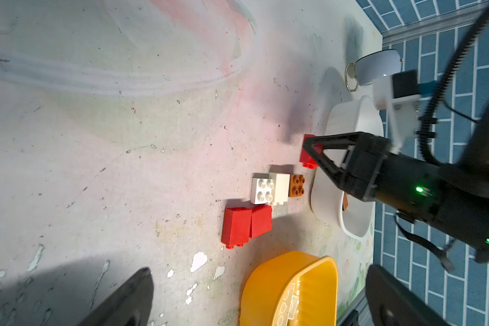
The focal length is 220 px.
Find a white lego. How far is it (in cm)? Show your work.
Position in the image: (261, 184)
Edges: (261, 203), (263, 179)
Size in pixels = √((263 - 261)² + (203 - 179)²) = 24 px
True size ≈ 3.1 cm
Depth = focal length × true size / size in pixels = 220 × 3.1 / 24 = 28.4 cm
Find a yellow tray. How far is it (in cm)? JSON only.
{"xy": [285, 275], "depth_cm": 27.4}
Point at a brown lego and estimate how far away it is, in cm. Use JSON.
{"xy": [296, 184], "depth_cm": 34.3}
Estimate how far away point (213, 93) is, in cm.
25.1
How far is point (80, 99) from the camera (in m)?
0.168
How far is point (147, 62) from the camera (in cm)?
20.0
